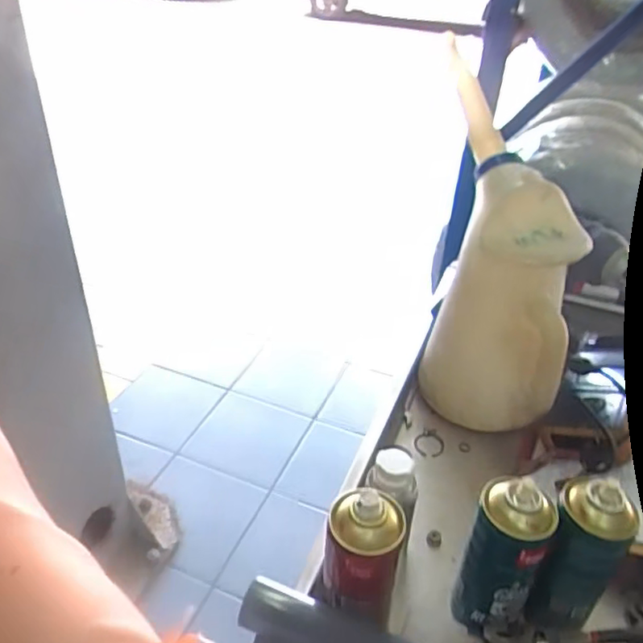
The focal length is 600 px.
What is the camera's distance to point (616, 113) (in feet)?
7.042

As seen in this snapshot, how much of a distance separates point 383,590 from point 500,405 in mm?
330

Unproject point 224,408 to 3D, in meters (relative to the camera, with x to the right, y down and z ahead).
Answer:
(-0.306, 0.276, 1.885)

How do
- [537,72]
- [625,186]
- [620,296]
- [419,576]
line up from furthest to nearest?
[537,72], [625,186], [620,296], [419,576]

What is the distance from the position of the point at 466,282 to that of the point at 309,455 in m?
1.165

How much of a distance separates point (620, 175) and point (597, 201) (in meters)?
0.079

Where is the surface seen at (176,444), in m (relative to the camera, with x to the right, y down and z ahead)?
(-0.423, 0.359, 1.745)

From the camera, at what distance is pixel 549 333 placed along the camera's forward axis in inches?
26.29

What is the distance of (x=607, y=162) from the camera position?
1465 mm

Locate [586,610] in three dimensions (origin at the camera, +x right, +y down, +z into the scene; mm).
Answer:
(240, 262, 542)

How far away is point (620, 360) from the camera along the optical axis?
810 millimetres

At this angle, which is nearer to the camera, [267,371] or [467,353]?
[467,353]

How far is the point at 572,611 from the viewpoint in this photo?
0.541 m

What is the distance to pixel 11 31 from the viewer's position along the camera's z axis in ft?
2.627

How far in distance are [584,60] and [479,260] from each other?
0.778 meters

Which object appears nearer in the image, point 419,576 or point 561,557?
point 561,557

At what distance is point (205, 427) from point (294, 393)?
635 mm

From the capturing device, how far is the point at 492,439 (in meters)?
0.777

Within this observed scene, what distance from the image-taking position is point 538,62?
2356mm

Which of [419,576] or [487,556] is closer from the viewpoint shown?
[487,556]

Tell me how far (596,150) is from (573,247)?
0.994 metres

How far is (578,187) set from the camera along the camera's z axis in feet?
4.965

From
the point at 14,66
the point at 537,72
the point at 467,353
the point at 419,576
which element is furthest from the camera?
the point at 537,72
